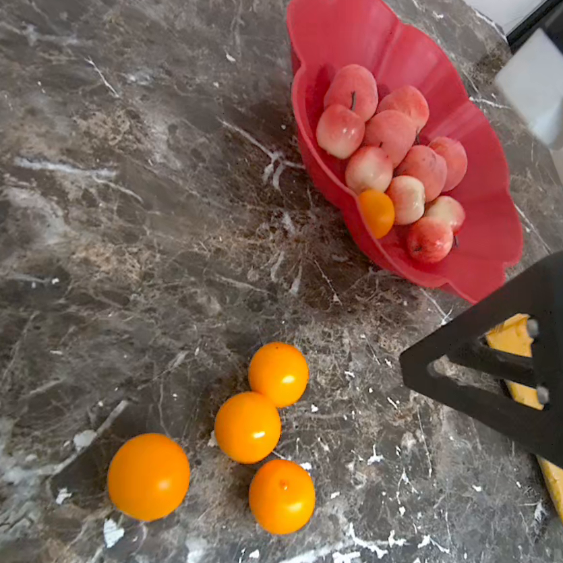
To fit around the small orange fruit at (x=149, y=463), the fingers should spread 1.3 inches.
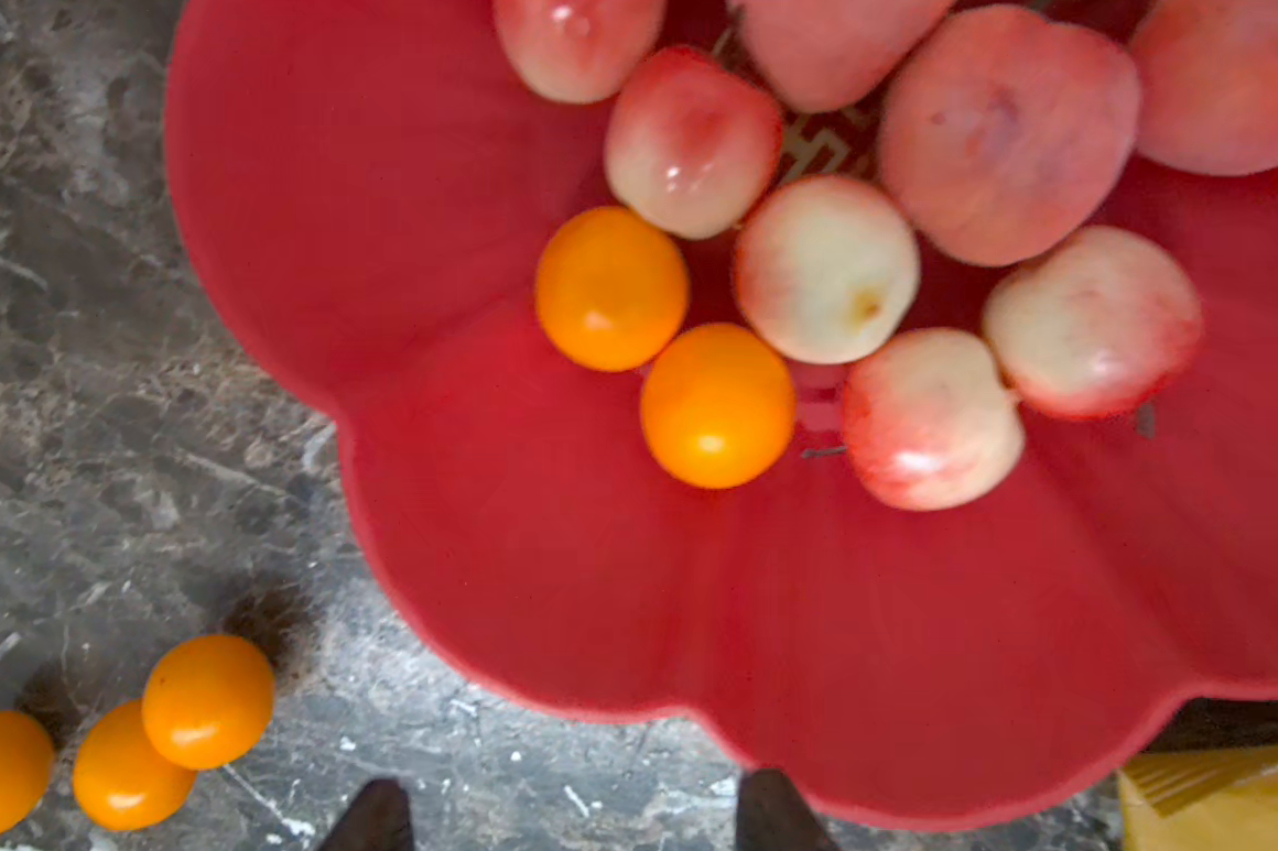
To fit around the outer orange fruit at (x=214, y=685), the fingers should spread 1.3 inches.
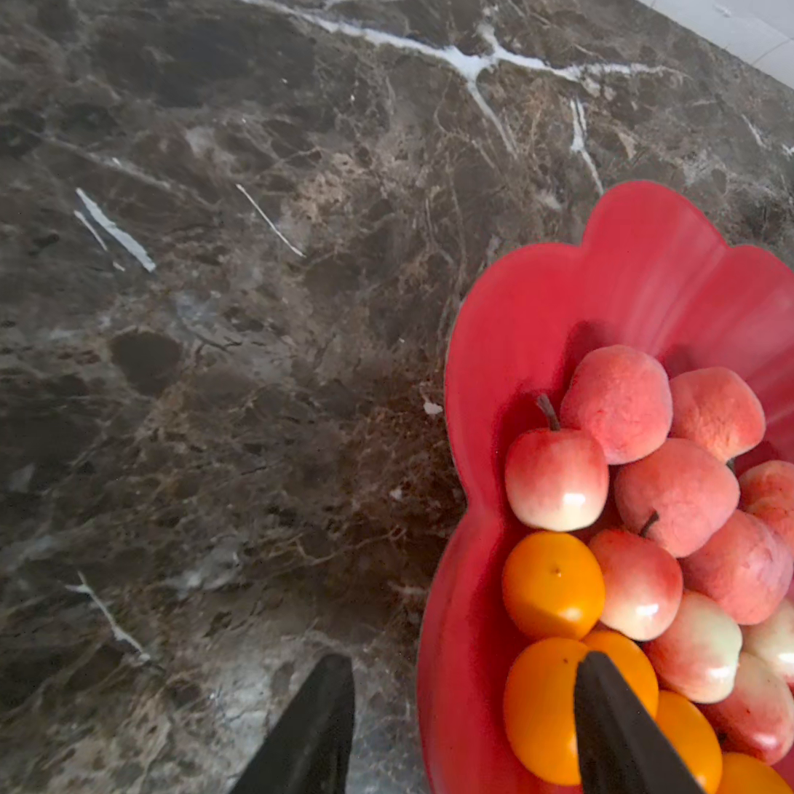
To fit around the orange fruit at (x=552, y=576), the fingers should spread 1.2 inches.
